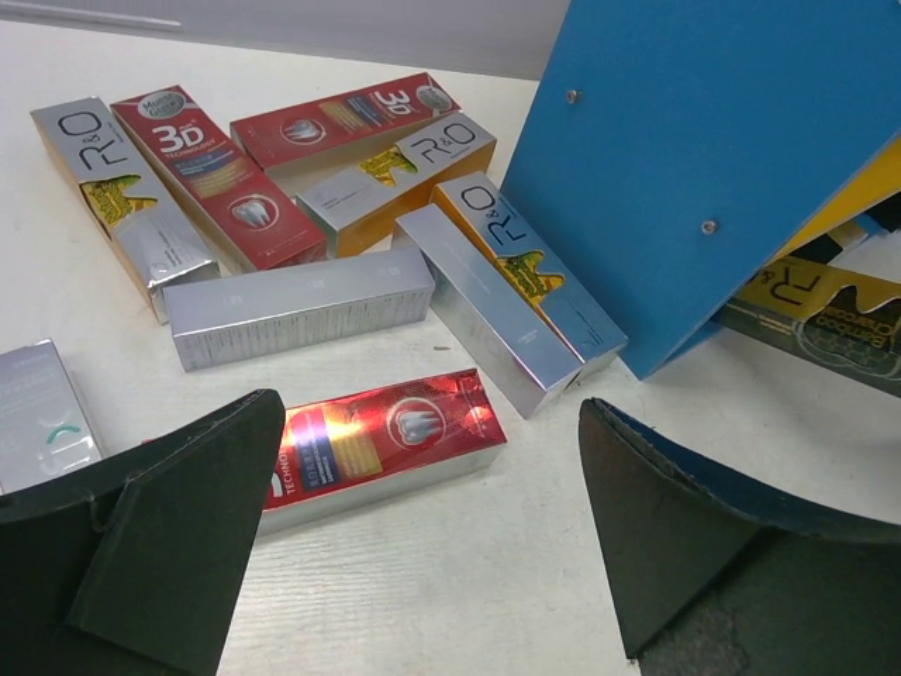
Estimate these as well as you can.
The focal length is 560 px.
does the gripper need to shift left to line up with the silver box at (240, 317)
yes
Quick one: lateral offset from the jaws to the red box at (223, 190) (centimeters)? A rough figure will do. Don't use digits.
sixteen centimetres to the left
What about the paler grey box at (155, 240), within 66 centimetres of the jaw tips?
yes
